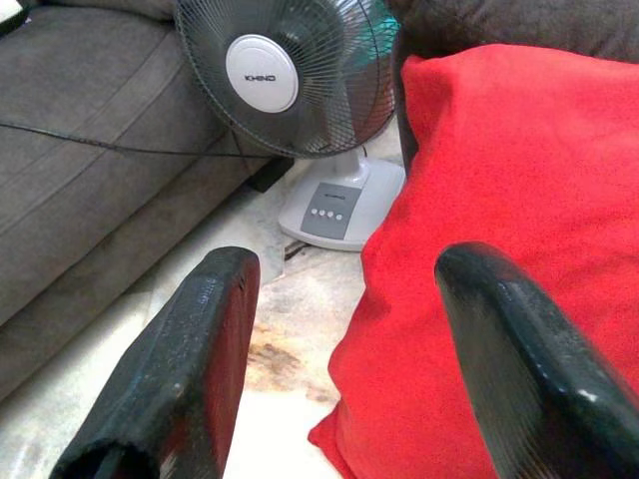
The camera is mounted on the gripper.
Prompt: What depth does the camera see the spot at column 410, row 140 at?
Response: about 46.3cm

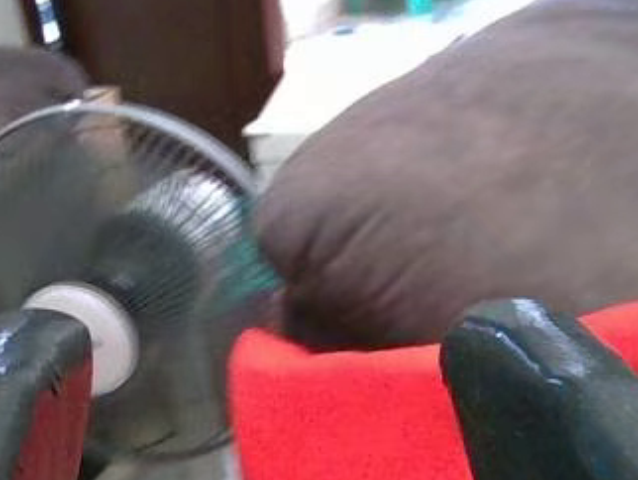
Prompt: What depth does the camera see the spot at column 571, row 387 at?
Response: about 7.5cm

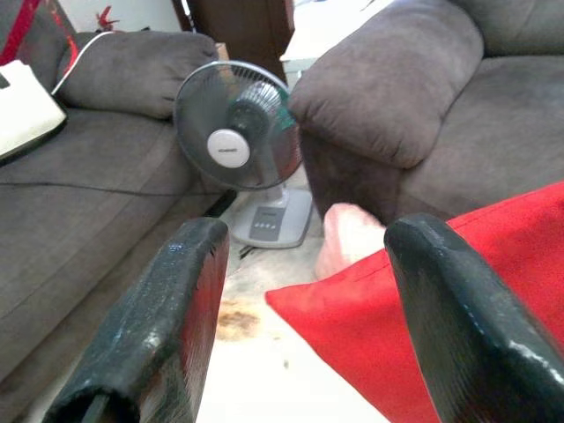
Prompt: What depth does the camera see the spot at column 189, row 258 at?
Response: about 7.1cm

